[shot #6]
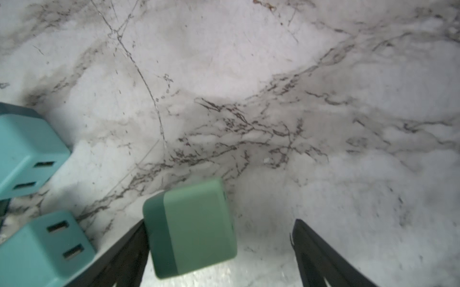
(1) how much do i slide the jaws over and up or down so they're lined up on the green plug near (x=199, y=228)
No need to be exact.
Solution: Left: 11mm and up: 13mm.
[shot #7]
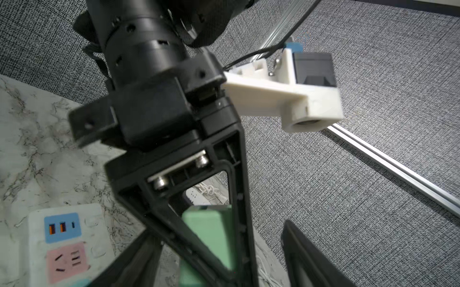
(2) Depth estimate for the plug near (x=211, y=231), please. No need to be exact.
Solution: 81mm.
